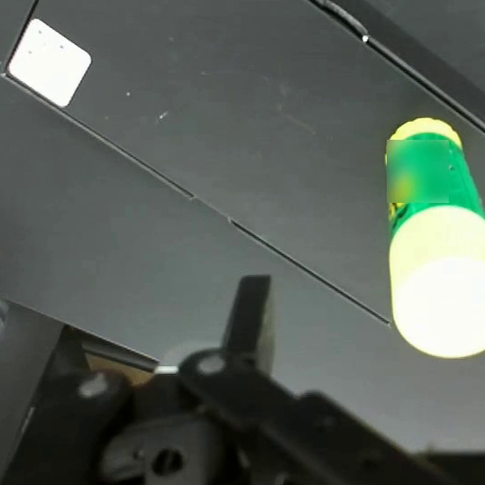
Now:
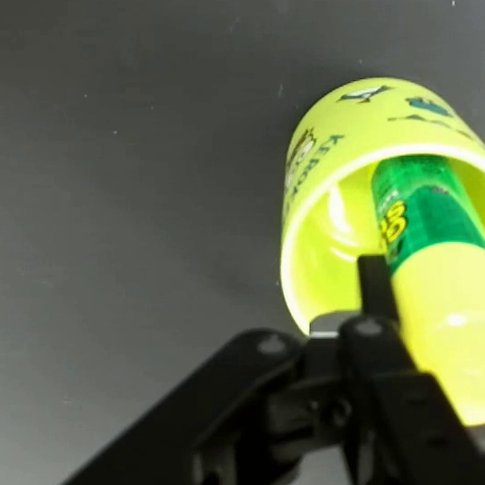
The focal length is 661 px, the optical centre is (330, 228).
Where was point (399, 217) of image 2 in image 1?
moved
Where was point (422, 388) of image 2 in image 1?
on the gripper
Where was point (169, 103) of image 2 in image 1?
out of view
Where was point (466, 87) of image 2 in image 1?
out of view
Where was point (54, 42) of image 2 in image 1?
out of view
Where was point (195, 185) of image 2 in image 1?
out of view
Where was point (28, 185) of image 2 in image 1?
out of view
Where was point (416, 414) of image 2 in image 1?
on the gripper
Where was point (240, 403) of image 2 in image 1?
on the gripper
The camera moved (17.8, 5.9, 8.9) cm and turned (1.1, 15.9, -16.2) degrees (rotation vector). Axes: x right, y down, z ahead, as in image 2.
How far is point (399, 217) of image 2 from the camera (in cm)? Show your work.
In image 1: it moved, so can't triangulate
Estimated depth ≈ 19.1 cm
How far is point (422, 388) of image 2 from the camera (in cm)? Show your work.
In image 1: it moves with the camera, so can't triangulate
Estimated depth ≈ 10.1 cm
